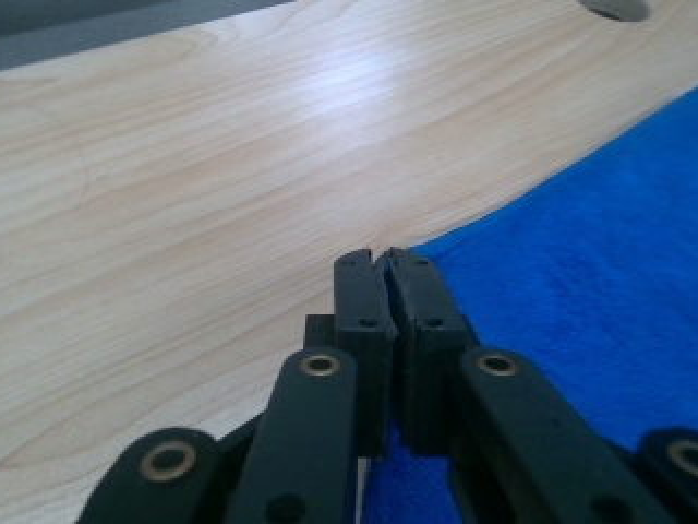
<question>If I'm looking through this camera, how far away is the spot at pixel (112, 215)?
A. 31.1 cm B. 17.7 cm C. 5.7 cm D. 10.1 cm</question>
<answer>B.</answer>
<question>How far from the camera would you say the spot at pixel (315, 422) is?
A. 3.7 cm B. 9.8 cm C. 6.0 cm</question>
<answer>C.</answer>
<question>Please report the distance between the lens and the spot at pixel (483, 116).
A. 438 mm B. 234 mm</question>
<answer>B.</answer>
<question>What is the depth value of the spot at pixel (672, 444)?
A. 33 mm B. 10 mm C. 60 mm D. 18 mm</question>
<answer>C.</answer>
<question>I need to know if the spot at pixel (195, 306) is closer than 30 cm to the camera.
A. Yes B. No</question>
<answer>A.</answer>
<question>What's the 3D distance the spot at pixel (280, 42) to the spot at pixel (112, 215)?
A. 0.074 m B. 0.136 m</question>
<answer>B.</answer>
